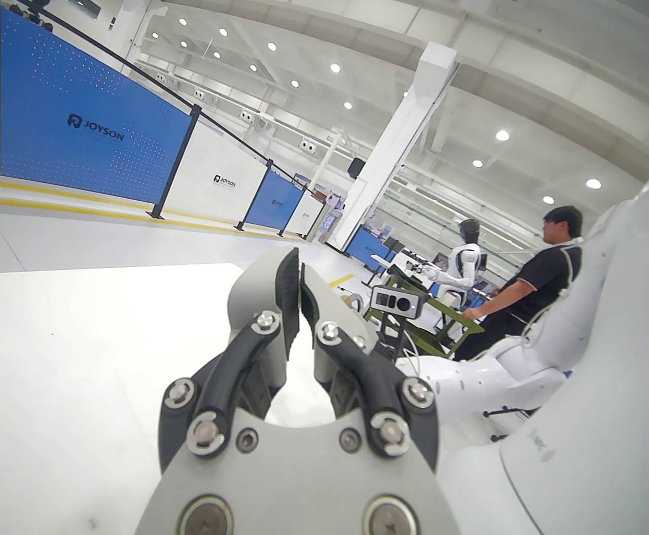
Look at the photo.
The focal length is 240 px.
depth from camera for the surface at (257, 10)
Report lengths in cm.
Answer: 549.6 cm
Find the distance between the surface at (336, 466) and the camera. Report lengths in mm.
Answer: 66 mm
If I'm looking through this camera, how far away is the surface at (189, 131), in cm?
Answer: 238.9 cm
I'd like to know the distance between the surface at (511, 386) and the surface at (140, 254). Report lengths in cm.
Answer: 230.5 cm
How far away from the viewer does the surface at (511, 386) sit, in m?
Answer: 0.443 m
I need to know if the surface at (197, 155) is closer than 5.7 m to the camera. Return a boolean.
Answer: true
